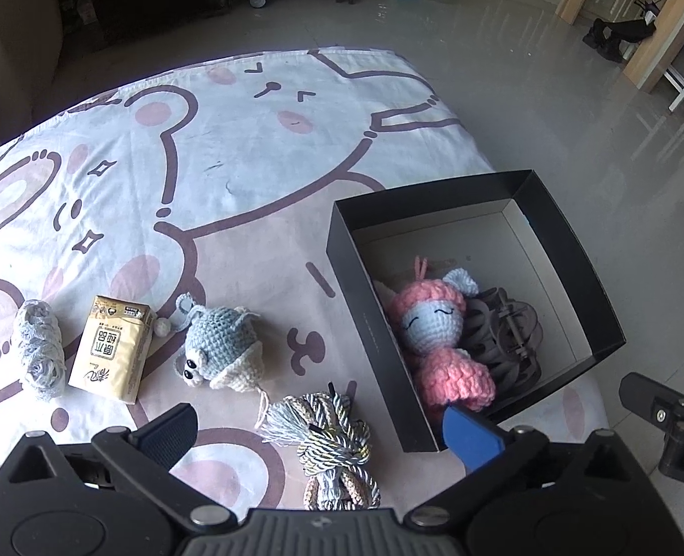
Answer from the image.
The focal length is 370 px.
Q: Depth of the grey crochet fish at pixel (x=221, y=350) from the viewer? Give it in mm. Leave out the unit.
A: 221
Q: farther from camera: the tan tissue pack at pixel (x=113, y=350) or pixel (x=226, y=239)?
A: pixel (x=226, y=239)
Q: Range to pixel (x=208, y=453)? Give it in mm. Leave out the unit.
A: 231
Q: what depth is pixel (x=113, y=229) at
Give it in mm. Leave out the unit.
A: 303
